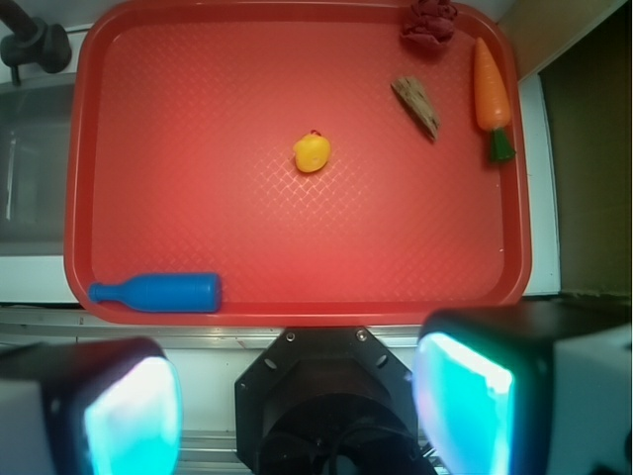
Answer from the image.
How far apart are the tray @ (x=198, y=149) and the red paper @ (x=428, y=22) in real space, point to point? No need to be exact. Write numbers in words.
=> Twenty-three centimetres
Quick one: depth of the red paper @ (x=428, y=22)? No need to be exact. Write numbers in words.
=> Twenty-seven centimetres
Pixel (x=331, y=384) — depth? No need to be exact. Write numbers in words.
=> Twenty-one centimetres
How far back from the lens is pixel (x=279, y=338)? No need to be exact. Write numbers in words.
=> Twenty-seven centimetres
need distance pixel (x=592, y=290) to pixel (x=331, y=384)
No need to be exact. Write numbers in words.
=> Twenty-five centimetres
Give the depth of the tray @ (x=198, y=149) relative to the camera. No need to be exact. Write numbers in words.
=> Twenty-nine centimetres
